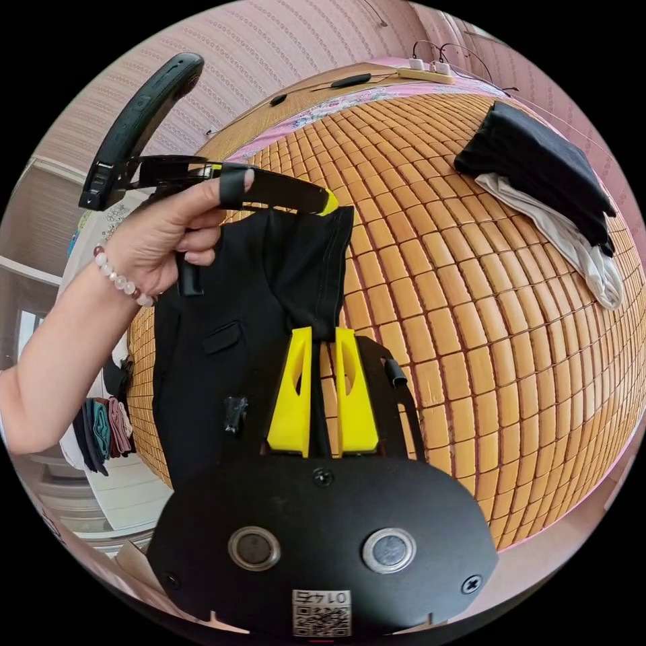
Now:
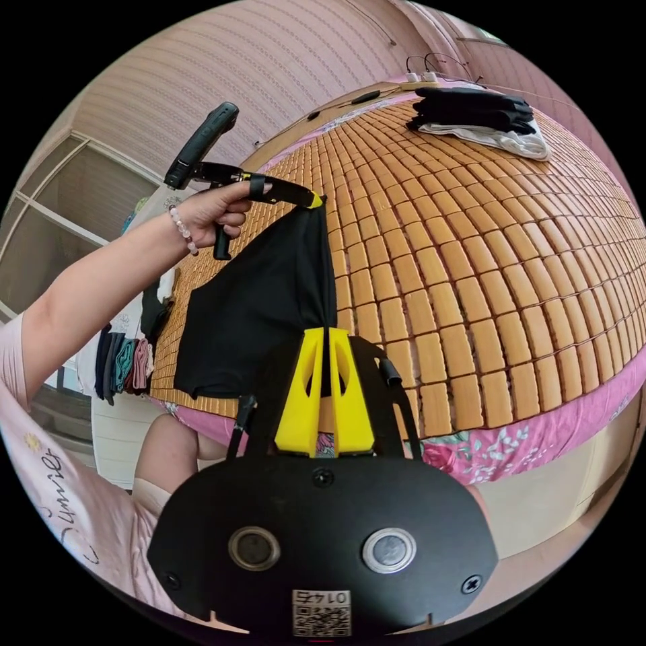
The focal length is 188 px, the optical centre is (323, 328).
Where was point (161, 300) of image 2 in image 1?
[119, 364]
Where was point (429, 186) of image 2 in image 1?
[500, 369]
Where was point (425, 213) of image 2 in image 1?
[482, 426]
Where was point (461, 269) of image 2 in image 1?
[486, 493]
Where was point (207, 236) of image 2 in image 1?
moved
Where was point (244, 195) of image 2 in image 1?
moved
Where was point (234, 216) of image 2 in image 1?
moved
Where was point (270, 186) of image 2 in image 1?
moved
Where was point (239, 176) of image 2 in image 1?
moved
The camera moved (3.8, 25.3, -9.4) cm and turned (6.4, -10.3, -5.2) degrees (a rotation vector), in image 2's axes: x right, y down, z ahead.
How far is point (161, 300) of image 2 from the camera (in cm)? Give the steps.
Match in image 1: (119, 364)
Lens distortion: too large to triangulate
Depth by eye ≈ 65.6 cm
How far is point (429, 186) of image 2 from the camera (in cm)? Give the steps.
Match in image 1: (500, 369)
Lens distortion: too large to triangulate
Depth by eye ≈ 18.3 cm
